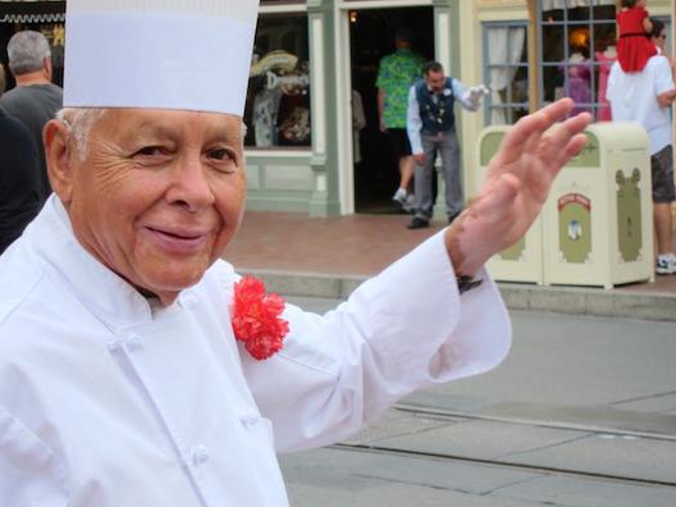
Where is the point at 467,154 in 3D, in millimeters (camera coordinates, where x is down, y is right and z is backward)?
(-1071, 1403, -18580)

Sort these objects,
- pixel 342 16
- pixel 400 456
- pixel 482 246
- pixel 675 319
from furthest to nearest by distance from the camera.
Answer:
pixel 342 16 > pixel 675 319 > pixel 400 456 > pixel 482 246

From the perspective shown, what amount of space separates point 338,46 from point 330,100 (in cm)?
63

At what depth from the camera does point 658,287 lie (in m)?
13.0

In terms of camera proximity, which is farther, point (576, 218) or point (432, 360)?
point (576, 218)

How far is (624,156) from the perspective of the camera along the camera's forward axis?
1304cm

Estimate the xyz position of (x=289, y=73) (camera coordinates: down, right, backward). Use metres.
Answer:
(-2.14, -0.57, -20.52)

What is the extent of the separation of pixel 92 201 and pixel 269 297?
19.3 inches

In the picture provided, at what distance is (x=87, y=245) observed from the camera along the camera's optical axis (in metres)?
2.72

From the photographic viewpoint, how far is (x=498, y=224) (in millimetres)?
2855

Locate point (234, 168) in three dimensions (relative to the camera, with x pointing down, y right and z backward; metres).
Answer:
(-0.14, -0.17, -2.78)

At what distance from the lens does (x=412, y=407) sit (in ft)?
31.0

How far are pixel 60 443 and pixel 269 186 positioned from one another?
18.1 m

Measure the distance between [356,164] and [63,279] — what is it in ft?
59.3

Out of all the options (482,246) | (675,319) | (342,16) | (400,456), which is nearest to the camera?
(482,246)

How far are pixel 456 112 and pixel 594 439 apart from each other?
33.7 ft

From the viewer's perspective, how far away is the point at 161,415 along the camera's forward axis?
104 inches

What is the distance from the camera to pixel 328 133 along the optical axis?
19.9 metres

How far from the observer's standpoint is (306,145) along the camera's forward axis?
66.9ft

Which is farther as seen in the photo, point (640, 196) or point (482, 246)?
point (640, 196)

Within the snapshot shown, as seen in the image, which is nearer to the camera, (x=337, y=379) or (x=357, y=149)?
(x=337, y=379)

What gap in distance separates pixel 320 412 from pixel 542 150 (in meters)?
0.66

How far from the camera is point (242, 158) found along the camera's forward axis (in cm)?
282
